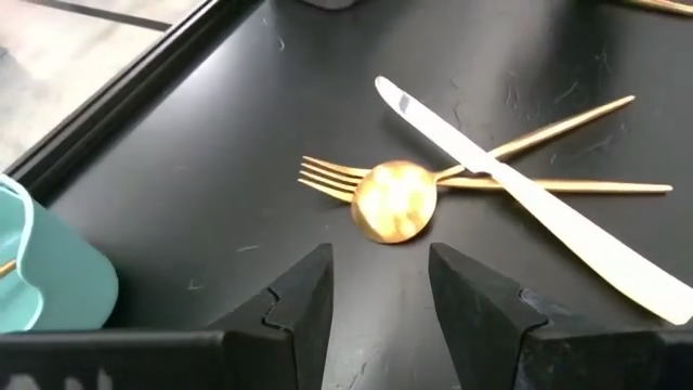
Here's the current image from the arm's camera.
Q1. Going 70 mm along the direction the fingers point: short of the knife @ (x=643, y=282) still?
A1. no

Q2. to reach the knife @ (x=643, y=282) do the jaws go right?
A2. yes

